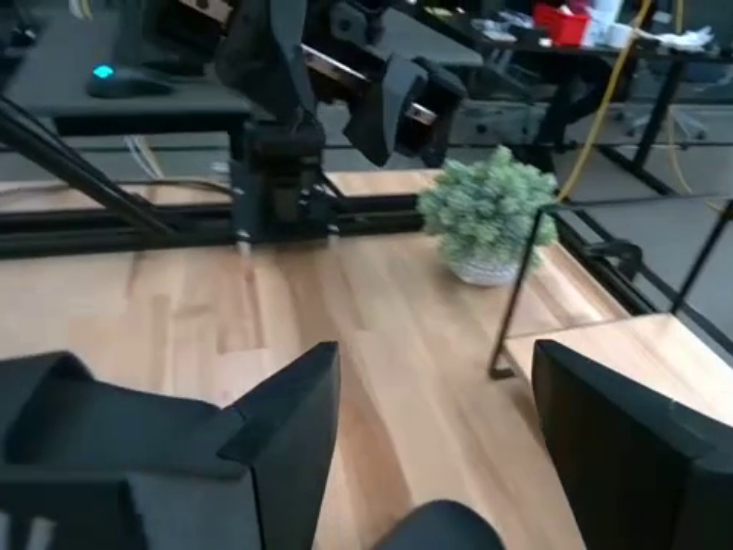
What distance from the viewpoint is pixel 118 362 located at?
0.449 m

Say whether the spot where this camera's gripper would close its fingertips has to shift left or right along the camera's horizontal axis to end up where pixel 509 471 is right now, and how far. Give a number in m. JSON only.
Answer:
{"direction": "right", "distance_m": 0.096}

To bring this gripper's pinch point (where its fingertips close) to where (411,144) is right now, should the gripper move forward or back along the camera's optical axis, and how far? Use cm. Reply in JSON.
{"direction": "forward", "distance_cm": 19.8}

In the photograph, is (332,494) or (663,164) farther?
(663,164)

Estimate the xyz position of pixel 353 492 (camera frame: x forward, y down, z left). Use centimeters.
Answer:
(36.2, 16.0, 0.9)

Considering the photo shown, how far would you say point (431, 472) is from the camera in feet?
1.243

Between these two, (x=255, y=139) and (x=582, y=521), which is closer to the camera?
(x=582, y=521)

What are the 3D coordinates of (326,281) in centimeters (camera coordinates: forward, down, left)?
(56.8, 0.8, 4.5)

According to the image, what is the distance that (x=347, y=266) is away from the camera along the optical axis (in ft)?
1.944

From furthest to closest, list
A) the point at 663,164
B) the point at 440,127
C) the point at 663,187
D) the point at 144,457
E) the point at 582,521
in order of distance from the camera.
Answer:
the point at 663,164
the point at 663,187
the point at 144,457
the point at 440,127
the point at 582,521

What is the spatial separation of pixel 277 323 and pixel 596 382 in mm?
446

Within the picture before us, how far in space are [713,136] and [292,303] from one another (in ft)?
14.784

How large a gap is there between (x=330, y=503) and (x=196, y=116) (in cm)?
66.9

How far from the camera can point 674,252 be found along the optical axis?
238.4 cm

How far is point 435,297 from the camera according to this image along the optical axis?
0.557m

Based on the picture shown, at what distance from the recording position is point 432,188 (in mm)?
540

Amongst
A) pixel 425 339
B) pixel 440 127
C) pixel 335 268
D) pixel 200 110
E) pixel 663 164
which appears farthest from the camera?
pixel 663 164

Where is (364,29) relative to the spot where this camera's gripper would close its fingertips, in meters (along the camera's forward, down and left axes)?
(0.142, -0.143, 0.018)

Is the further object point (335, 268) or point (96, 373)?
point (335, 268)

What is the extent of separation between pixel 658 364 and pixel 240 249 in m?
0.457

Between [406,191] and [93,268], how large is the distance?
0.418 m

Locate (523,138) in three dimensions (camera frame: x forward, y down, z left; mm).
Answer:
(3342, -942, -1082)

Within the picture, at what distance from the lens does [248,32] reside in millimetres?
239

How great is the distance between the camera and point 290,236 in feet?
1.990

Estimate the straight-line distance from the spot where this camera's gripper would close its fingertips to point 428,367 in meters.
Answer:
0.370

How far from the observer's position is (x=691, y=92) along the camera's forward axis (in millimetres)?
4285
